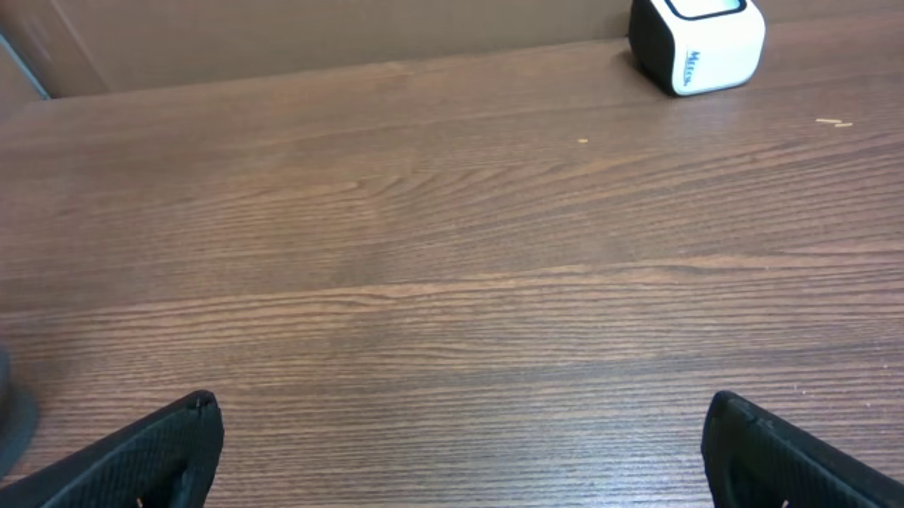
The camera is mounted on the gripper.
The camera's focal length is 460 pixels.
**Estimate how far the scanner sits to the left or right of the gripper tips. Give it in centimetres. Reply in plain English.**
22.0 centimetres right to line up with the scanner.

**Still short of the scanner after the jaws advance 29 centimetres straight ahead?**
Yes.

